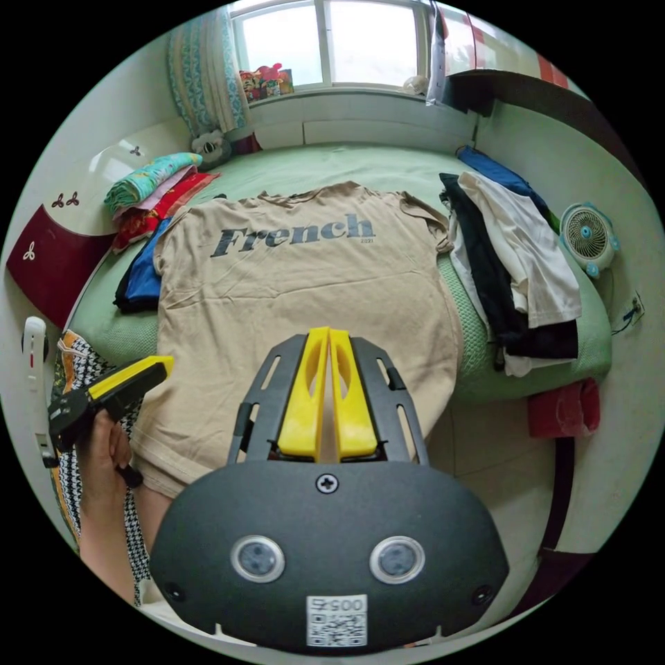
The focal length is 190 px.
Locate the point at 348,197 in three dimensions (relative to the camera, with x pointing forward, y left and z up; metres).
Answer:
(0.409, -0.032, 0.346)

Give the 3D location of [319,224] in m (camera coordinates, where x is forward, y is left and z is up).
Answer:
(0.370, 0.033, 0.238)

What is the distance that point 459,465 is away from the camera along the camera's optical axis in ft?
1.695

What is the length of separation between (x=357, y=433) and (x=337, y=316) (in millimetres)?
206

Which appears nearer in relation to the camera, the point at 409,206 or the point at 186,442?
the point at 186,442

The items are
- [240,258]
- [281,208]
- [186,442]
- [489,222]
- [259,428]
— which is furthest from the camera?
[281,208]

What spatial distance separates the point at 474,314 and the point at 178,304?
50.7 cm

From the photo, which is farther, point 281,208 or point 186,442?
point 281,208

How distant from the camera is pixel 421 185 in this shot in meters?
0.481

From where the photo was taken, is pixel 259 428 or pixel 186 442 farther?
pixel 186 442

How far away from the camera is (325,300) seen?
273 millimetres

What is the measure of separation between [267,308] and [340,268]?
0.428ft

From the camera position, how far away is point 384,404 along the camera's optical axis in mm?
73

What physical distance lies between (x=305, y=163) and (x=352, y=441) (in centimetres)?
101.5

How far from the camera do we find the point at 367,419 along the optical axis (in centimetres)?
6.8

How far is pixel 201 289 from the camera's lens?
30.5 centimetres

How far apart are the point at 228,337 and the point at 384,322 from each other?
0.719 ft

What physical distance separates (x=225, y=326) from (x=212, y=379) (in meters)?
0.081

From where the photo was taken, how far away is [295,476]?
45mm

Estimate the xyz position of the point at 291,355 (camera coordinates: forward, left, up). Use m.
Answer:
(0.094, 0.021, -0.009)

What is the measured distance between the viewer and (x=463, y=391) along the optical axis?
0.247 metres

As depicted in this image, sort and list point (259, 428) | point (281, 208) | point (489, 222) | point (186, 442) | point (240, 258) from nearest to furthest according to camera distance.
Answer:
1. point (259, 428)
2. point (186, 442)
3. point (489, 222)
4. point (240, 258)
5. point (281, 208)

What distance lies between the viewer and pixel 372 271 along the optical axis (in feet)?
0.962
